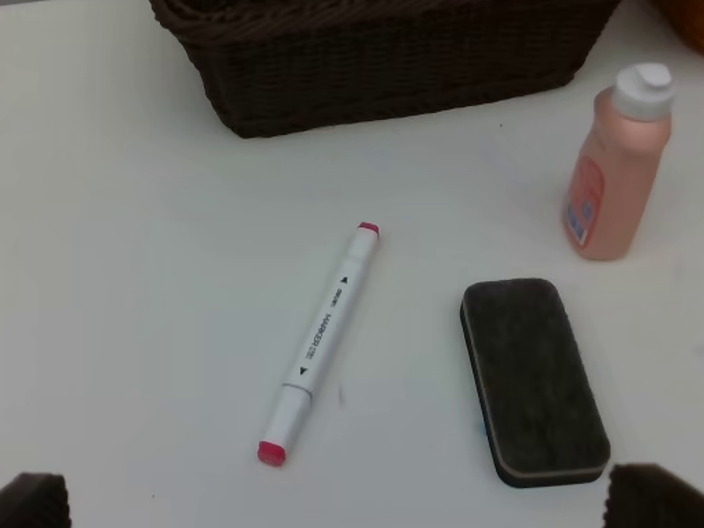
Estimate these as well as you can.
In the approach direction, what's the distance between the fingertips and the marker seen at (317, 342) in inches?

Around 11.9 inches to go.

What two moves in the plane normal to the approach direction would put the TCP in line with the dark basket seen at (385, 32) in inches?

Just 1.7 inches to the right and 0.9 inches up.

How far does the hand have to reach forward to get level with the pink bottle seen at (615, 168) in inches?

Looks like 12.6 inches.

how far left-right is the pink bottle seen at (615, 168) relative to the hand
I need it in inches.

Something like 6.1 inches to the right.

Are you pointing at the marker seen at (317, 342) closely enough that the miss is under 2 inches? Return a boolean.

False

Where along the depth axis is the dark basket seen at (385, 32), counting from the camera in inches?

Around 19.4 inches.

